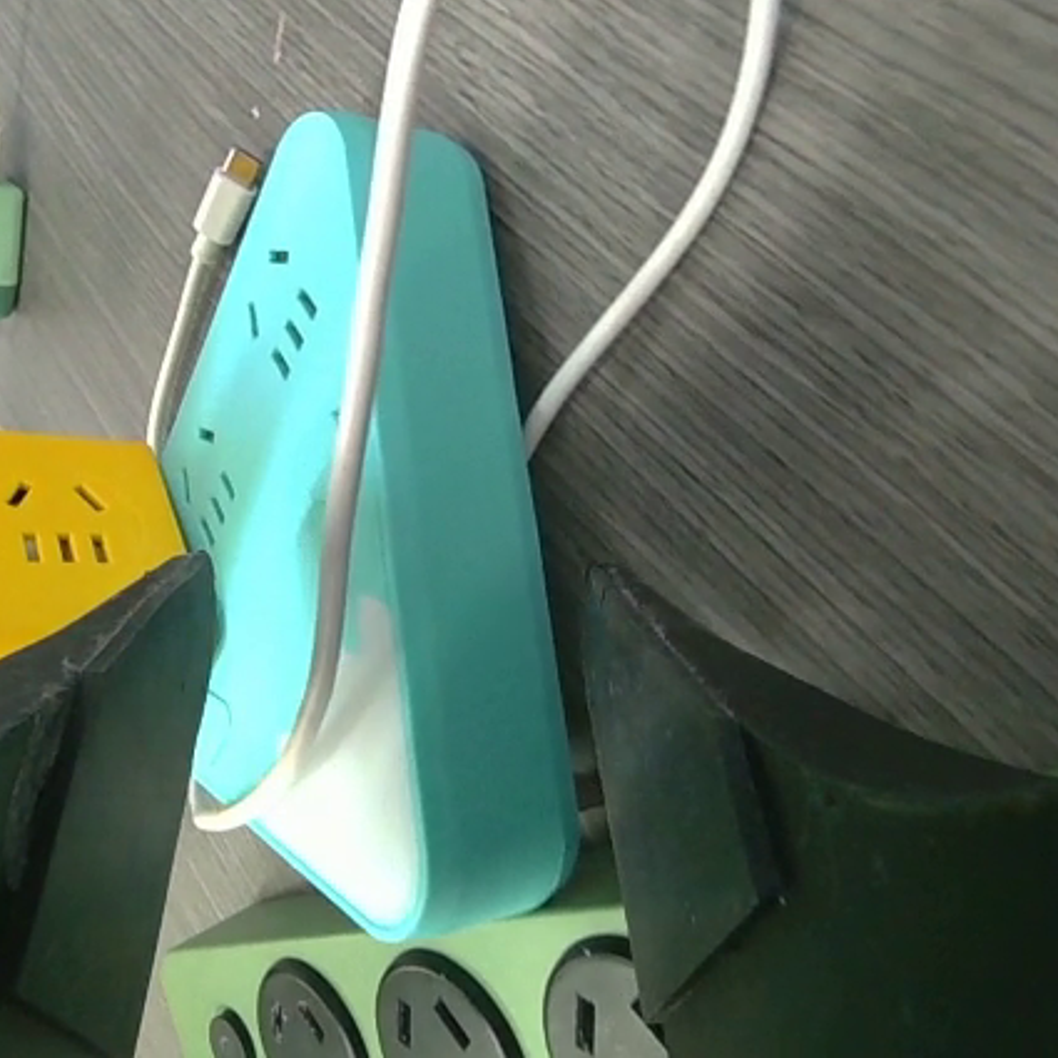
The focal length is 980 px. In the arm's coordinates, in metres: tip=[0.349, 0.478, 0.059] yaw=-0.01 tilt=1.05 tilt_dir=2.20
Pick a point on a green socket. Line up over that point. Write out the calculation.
Green socket: pixel (357, 972)
Spot straight below the gripper: (391, 576)
Error right in the image ≈ -0.025 m
Error up in the image ≈ -0.085 m
Image right, in the arm's axes = (cos(yaw), sin(yaw)) = (cos(-0.01), sin(-0.01)) = (1.000, -0.010)
Image up, in the arm's axes = (-sin(yaw), cos(yaw)) = (0.010, 1.000)
Move = error right × image right + error up × image up = -0.025 × (1.000, -0.010) + (-0.085) × (0.010, 1.000) = (-0.026, -0.085) m
Goal = tip + move = (0.349, 0.478) + (-0.026, -0.085) = (0.323, 0.393) m
Distance to move = √((-0.026)² + (-0.085)²) = 0.089 m
Lined up to begin with (within 0.02 m)? 0.089 ≥ 0.02, so no
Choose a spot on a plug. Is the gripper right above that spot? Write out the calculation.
Plug: pixel (227, 200)
Spot straight below the gripper: (391, 576)
Error right in the image ≈ -0.091 m
Error up in the image ≈ 0.069 m
Image right, in the arm's axes = (cos(yaw), sin(yaw)) = (cos(-0.01), sin(-0.01)) = (1.000, -0.010)
Image up, in the arm's axes = (-sin(yaw), cos(yaw)) = (0.010, 1.000)
Move = error right × image right + error up × image up = -0.091 × (1.000, -0.010) + 0.069 × (0.010, 1.000) = (-0.090, 0.070) m
Goal = tip + move = (0.349, 0.478) + (-0.090, 0.070) = (0.259, 0.548) m
Distance to move = √((-0.090)² + 0.070²) = 0.114 m
Lined up (within 0.02 m)? 0.114 ≥ 0.02, so no
